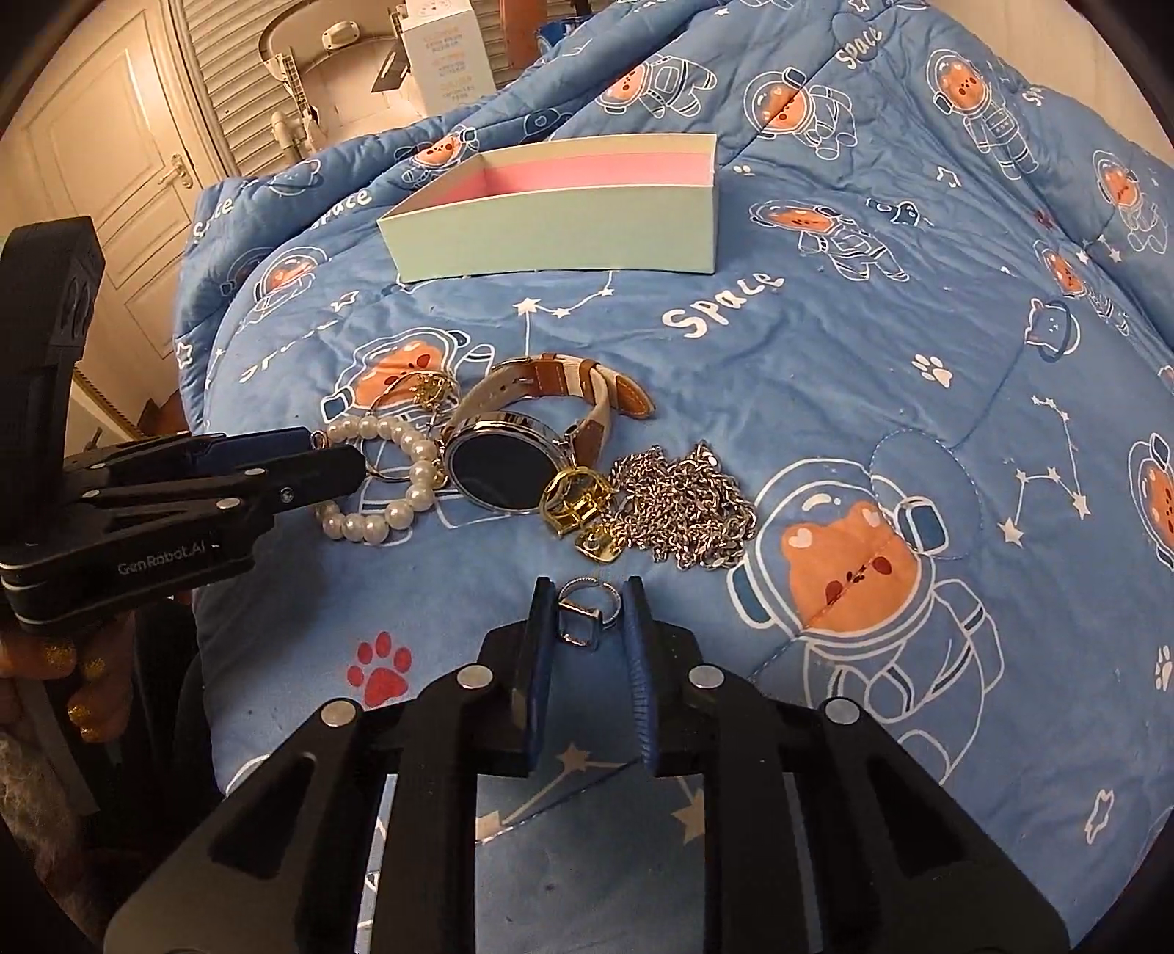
Output the position of the round dark-faced watch relative to the camera: x, y, z in mm, axes x right, y down, z forward.

(-25, -5, 133)

